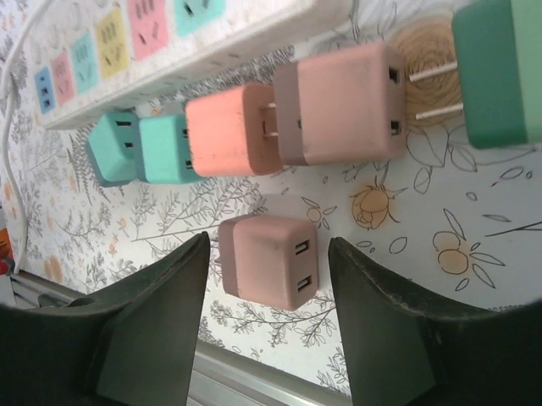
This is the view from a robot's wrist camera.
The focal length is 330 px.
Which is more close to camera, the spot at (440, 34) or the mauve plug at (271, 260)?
the spot at (440, 34)
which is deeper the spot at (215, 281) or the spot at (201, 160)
the spot at (215, 281)
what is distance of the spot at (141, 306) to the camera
roughly 7.5 cm
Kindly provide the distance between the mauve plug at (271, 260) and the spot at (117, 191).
roughly 20.1 cm
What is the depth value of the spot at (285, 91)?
roughly 13.0 cm
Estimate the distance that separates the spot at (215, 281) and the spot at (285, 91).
roughly 14.3 cm
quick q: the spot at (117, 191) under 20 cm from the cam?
no
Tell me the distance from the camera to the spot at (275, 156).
roughly 16.2 cm
